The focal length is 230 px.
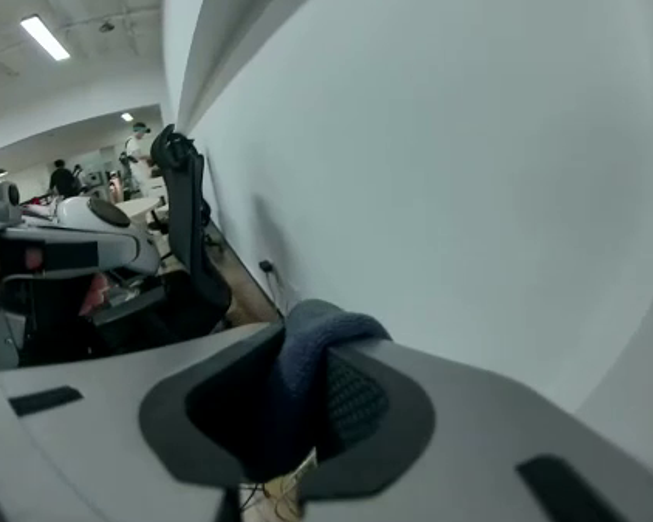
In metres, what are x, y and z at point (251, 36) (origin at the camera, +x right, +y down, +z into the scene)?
(-0.226, -0.719, 0.512)

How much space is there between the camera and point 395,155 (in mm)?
357

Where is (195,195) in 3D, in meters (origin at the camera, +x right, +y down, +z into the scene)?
(-0.435, -0.205, 0.680)

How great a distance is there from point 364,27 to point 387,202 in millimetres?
308

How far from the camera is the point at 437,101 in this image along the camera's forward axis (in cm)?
25.6

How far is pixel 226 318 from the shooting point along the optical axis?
4.806 ft

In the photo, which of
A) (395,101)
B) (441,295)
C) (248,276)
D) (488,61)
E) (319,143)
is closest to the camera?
(488,61)

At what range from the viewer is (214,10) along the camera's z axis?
404 mm

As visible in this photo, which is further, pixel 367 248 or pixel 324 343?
pixel 367 248

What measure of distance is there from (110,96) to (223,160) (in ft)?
13.053

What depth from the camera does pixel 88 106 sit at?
2272mm

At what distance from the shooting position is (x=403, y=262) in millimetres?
455

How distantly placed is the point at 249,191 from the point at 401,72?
965 mm

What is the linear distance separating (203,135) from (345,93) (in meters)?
1.892

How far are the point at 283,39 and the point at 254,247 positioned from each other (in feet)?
3.701

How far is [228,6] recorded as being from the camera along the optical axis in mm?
408

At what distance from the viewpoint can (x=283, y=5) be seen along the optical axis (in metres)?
0.346

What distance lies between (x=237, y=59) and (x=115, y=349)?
1.182m

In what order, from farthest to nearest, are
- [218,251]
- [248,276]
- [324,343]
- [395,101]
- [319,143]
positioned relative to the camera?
1. [218,251]
2. [248,276]
3. [319,143]
4. [395,101]
5. [324,343]

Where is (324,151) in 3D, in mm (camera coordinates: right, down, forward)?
(-1, -252, 501)

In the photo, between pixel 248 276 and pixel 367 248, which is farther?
pixel 248 276

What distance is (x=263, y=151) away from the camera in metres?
0.776

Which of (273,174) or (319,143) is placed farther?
(273,174)
